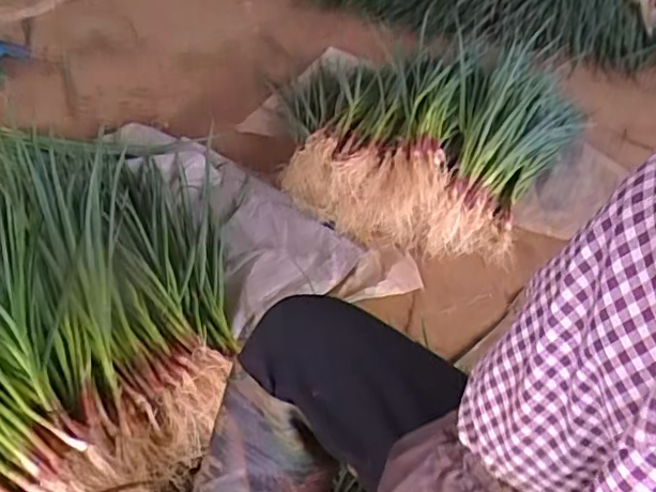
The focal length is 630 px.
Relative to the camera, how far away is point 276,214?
1210mm

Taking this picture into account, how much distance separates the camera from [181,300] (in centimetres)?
90.7

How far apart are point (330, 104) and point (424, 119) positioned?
0.260 metres

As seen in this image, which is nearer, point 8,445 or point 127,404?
point 8,445

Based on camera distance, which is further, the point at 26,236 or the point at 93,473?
the point at 26,236

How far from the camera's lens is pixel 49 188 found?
1040mm

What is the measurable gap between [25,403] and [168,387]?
16.9cm

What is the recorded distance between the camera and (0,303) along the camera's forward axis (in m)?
0.782

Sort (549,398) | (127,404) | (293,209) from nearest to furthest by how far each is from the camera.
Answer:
1. (549,398)
2. (127,404)
3. (293,209)

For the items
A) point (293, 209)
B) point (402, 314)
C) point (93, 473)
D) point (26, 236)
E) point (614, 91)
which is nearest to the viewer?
point (93, 473)

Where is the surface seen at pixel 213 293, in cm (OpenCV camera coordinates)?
(-18.1, 7.5, 99.7)

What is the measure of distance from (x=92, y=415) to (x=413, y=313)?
0.529 m

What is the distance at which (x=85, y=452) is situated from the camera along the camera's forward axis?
2.249 feet

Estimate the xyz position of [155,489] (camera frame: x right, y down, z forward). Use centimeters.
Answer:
(-20.4, 28.9, 74.7)

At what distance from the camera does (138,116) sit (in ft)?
5.534

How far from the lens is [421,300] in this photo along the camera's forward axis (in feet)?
3.547

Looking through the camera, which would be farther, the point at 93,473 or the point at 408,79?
the point at 408,79

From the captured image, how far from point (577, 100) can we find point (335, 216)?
30.76 inches

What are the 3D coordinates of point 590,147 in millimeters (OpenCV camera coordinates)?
(604, -228, 1448)

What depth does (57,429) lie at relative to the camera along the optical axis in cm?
69.7

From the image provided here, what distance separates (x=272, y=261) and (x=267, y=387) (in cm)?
57.1

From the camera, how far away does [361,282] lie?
1.075 meters

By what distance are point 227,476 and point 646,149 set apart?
1.409m
